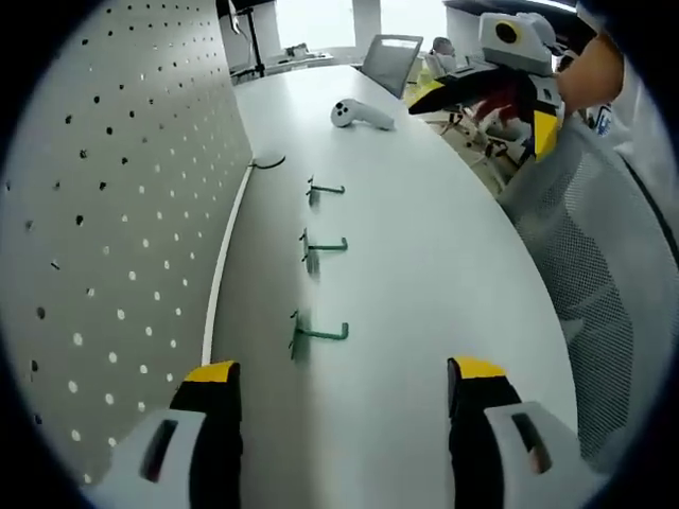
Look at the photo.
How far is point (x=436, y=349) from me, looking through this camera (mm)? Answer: Estimated at 159 mm.
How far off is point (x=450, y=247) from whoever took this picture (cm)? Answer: The depth is 21.4 cm.
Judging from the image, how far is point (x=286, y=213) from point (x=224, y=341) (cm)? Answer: Just about 15.8 cm.
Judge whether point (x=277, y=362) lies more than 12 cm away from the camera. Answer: Yes.
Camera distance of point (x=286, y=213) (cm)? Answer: About 25.6 cm.
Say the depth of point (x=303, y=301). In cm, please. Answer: 19.1 cm or so.
